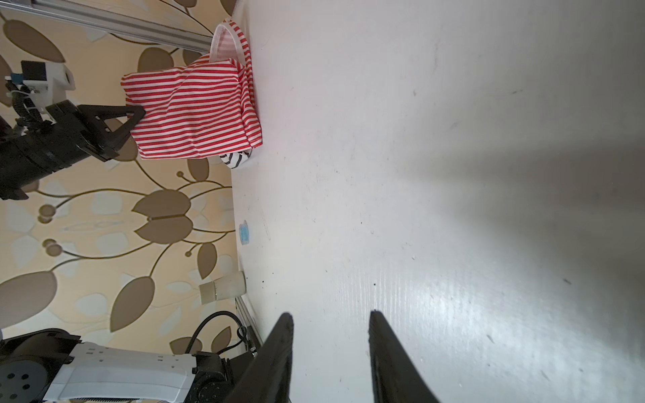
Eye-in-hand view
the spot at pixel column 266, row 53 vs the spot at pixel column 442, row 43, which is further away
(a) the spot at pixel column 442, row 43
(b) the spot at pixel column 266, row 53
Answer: b
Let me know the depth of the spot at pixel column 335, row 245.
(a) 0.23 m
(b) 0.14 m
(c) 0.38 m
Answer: a
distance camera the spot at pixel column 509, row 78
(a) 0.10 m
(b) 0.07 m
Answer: a
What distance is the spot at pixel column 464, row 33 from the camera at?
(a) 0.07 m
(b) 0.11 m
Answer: b
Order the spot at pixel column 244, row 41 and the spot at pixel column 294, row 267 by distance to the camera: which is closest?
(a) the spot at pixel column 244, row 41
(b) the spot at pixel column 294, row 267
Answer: b
